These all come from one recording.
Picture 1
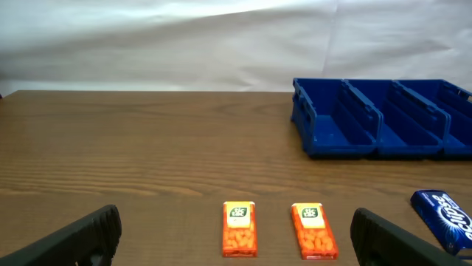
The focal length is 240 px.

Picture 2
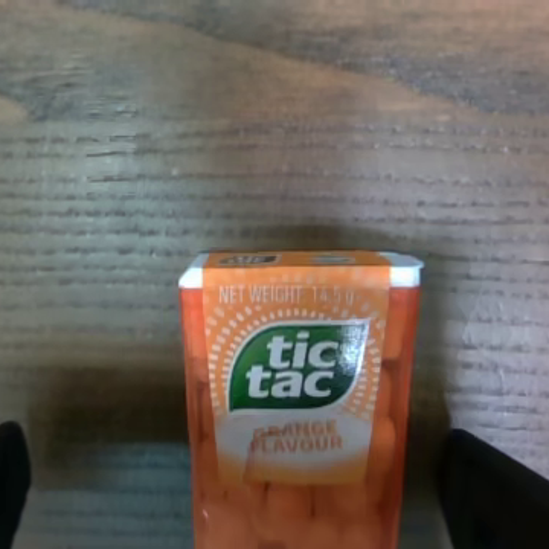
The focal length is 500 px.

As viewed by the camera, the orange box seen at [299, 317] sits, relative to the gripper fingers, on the right.
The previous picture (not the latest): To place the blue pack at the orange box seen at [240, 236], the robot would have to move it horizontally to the left in the image.
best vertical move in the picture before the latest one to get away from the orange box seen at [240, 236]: up
